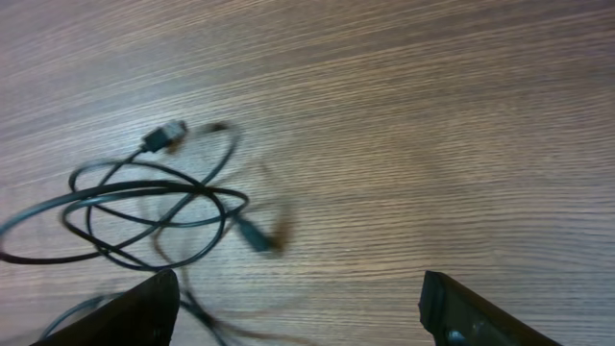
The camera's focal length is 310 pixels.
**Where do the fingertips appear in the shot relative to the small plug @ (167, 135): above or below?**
Below.

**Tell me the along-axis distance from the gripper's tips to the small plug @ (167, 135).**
16.9 centimetres.

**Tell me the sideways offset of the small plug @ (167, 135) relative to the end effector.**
Left 11.2 centimetres.

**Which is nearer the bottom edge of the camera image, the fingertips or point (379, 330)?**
Point (379, 330).

